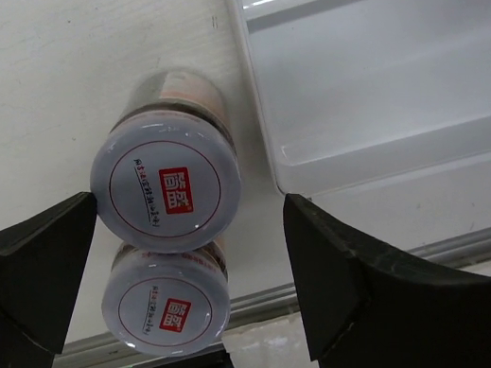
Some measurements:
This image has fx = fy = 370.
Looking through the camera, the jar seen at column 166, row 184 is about 146 millimetres away.
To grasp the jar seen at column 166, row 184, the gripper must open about 58 millimetres.
